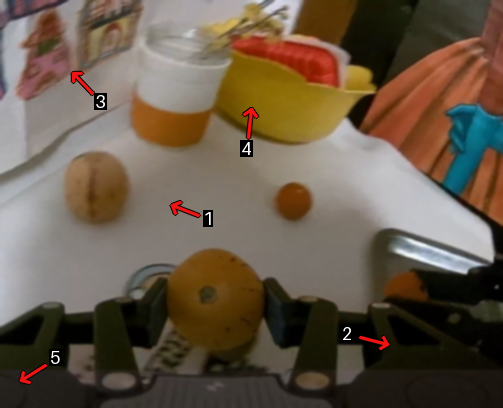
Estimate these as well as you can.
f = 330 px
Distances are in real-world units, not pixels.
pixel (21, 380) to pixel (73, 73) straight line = 8.4 inches
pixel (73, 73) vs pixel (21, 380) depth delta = 5.9 inches
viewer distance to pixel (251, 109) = 13.4 inches
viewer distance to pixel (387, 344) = 2.8 inches
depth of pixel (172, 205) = 10.0 inches
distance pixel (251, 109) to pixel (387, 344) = 11.9 inches
